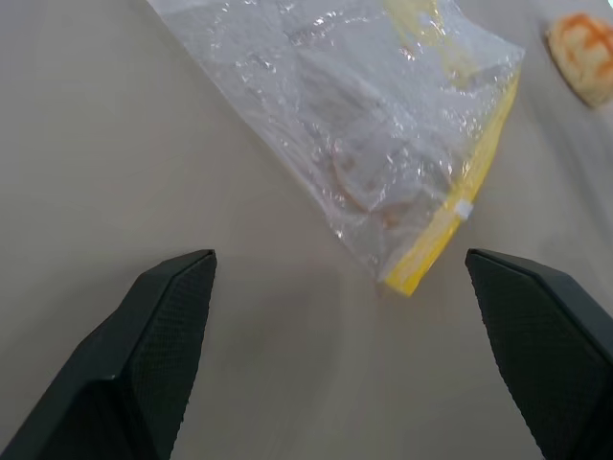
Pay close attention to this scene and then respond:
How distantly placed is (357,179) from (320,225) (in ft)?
0.081

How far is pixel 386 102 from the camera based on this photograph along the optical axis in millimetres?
152

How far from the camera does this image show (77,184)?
0.089 metres

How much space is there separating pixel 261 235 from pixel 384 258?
46 millimetres

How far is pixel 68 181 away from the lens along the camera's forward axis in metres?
0.089

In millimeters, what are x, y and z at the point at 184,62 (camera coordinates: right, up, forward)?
(-37, 50, 111)

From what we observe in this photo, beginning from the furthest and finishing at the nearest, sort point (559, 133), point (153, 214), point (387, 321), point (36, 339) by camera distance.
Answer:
1. point (559, 133)
2. point (387, 321)
3. point (153, 214)
4. point (36, 339)

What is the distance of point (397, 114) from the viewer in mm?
153

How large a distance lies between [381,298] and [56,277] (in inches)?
3.67

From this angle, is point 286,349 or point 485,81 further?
point 485,81

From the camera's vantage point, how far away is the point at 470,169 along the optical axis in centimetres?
16.8

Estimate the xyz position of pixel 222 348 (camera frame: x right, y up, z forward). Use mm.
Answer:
(-21, -29, 92)

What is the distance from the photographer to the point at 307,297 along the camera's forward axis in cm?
11.4

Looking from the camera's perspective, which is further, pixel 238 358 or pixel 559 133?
pixel 559 133

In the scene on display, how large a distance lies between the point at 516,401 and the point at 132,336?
7.5 centimetres

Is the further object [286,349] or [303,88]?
[303,88]

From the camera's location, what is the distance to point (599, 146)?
0.331m

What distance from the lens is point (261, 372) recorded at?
9.6cm

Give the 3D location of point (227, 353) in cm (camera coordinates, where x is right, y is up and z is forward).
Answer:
(-2.0, -3.0, 9.3)

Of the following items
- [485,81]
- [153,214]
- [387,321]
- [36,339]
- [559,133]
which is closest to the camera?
[36,339]

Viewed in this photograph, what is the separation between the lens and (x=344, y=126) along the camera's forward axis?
5.44 inches

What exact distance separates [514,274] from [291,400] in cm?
6.3

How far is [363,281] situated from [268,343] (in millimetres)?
41
